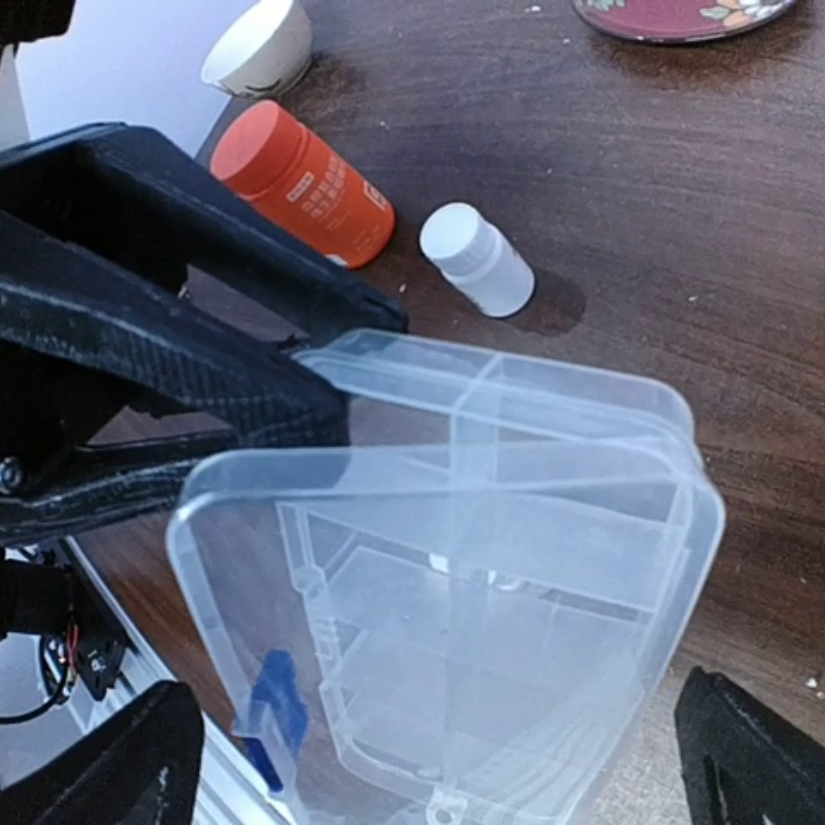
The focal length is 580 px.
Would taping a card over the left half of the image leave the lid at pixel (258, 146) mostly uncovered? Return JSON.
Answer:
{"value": "no"}
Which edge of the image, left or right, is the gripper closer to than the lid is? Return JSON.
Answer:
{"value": "right"}
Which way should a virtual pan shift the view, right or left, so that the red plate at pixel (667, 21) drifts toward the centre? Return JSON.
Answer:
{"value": "right"}
